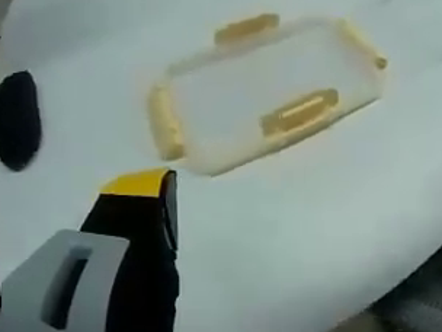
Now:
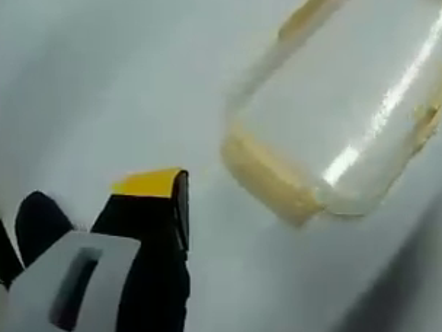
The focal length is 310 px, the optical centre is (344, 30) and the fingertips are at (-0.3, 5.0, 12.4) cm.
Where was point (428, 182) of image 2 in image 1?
[266, 178]
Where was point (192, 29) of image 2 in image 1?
[173, 22]
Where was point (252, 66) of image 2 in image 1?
[195, 56]
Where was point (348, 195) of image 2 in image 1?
[207, 159]
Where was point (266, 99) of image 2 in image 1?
[193, 80]
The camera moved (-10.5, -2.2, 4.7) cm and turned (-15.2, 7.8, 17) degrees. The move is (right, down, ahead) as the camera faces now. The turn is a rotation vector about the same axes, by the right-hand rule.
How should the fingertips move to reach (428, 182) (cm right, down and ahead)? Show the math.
In image 1: (266, 178)
Lens distortion: too large to triangulate
Depth ≈ 15.9 cm
Right of the camera ≈ 4.8 cm
Down from the camera ≈ 8.8 cm
From the fingertips = (right, down, depth) − fingertips = (4.8, 8.8, 15.9) − (-0.3, 5.0, 12.4) = (5.1, 3.8, 3.5) cm
Between the fingers? no
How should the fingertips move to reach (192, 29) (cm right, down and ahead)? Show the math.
In image 1: (173, 22)
Lens distortion: too large to triangulate
Depth ≈ 21.4 cm
Right of the camera ≈ -11.5 cm
Down from the camera ≈ 0.0 cm
From the fingertips = (right, down, depth) − fingertips = (-11.5, 0.0, 21.4) − (-0.3, 5.0, 12.4) = (-11.2, -5.0, 9.0) cm
Between the fingers? no
